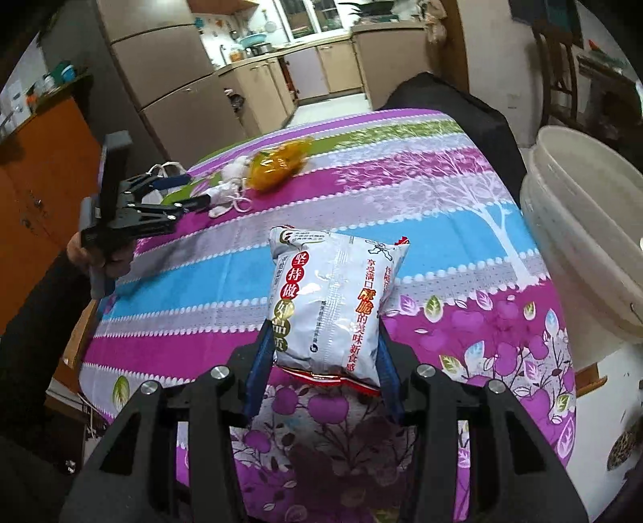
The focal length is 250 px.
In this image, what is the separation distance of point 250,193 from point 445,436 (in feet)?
1.09

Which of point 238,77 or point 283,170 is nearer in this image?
point 283,170

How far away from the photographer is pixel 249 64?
1346 mm

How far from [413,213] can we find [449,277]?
0.246 feet

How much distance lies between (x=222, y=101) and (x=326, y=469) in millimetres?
1412

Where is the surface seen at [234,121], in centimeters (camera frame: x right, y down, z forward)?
(-48.6, -78.3, 111.5)

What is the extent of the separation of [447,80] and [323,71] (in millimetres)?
1842

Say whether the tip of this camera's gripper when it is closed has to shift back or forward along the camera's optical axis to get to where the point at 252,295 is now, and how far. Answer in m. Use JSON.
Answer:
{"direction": "forward", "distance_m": 0.075}

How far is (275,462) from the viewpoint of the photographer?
11.6 centimetres

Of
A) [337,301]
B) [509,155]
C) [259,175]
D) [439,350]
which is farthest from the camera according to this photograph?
[509,155]

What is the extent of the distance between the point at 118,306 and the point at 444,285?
1.304ft

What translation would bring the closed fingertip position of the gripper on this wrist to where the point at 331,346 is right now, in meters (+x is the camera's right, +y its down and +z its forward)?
(0.002, -0.001, -0.025)

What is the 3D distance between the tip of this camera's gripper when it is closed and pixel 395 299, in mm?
64

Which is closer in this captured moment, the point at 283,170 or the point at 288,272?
the point at 288,272

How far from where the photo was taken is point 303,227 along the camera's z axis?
0.787 feet

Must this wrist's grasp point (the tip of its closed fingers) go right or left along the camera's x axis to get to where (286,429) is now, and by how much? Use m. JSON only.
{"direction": "left", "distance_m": 0.024}

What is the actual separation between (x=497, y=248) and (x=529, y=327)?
0.239 feet

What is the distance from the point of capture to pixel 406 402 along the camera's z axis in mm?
67

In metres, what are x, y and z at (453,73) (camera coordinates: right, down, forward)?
(0.749, -1.105, 0.944)

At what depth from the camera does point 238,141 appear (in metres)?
1.17

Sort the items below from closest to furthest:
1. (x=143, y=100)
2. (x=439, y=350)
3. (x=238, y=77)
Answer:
1. (x=439, y=350)
2. (x=143, y=100)
3. (x=238, y=77)

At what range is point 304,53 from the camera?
6.767 ft

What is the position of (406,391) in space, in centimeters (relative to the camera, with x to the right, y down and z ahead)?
(2.8, 4.2, 7.1)

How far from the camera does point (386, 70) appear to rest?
113.4cm

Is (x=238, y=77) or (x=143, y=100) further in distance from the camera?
(x=238, y=77)

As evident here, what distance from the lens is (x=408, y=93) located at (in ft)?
3.26

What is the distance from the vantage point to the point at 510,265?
0.15 m
